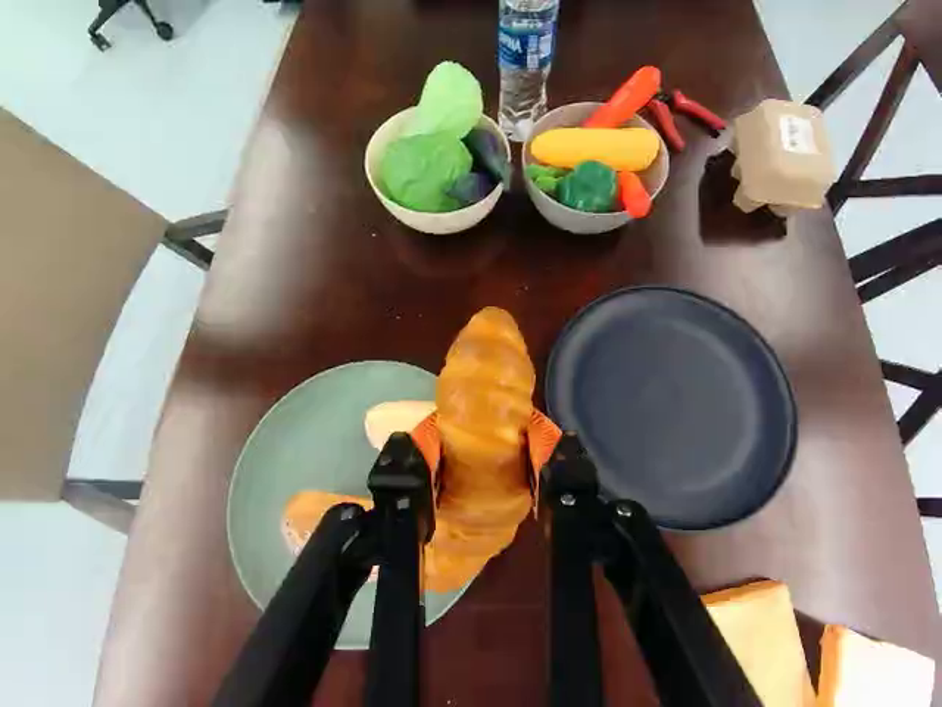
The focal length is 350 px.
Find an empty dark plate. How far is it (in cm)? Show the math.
Pixel: (673, 405)
Endpoints: (598, 299), (757, 509)
Size in pixels = sqrt((757 - 598)**2 + (509 - 299)**2) = 263 px
Physical size ~ 25.7 cm
Distance = focal length * physical size / size in pixels = 350 * 25.7 / 263 = 34.2 cm
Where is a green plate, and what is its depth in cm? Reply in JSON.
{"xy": [267, 494], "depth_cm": 34.3}
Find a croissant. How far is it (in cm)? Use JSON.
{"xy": [486, 386], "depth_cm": 15.9}
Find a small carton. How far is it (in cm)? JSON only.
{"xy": [783, 155], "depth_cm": 39.2}
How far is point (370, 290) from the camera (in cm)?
42.0
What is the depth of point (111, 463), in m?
1.045
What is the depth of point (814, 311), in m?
0.406
